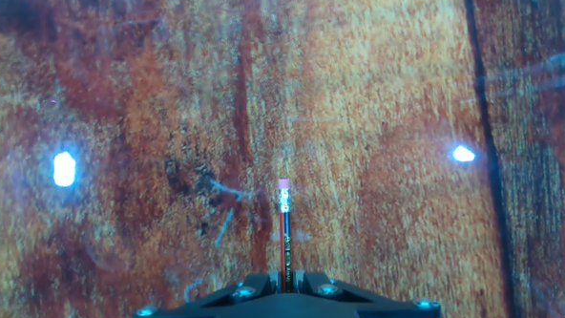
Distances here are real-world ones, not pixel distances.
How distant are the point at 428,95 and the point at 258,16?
0.123 metres

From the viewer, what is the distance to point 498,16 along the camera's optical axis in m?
0.279

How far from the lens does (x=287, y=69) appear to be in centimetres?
28.5

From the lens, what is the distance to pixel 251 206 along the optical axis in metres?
0.291

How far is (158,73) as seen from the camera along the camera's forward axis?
0.944 ft

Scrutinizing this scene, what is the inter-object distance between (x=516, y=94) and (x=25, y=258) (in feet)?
1.138

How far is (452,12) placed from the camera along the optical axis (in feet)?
0.918

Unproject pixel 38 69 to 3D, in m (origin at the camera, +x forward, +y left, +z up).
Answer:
(0.290, 0.160, 0.059)

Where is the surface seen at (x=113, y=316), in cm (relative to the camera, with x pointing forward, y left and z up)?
(29.8, 11.5, -10.7)

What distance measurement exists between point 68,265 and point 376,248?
0.209 metres

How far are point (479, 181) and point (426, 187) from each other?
0.117 ft

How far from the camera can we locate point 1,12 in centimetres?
28.8

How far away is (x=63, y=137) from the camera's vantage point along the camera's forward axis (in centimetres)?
29.2

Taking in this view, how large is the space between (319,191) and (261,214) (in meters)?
0.042

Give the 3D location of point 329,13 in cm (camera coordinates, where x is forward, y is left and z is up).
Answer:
(28.2, -3.1, 9.5)

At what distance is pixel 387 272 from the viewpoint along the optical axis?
0.290 meters

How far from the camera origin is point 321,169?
289mm

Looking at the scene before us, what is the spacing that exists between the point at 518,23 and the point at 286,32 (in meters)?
0.151
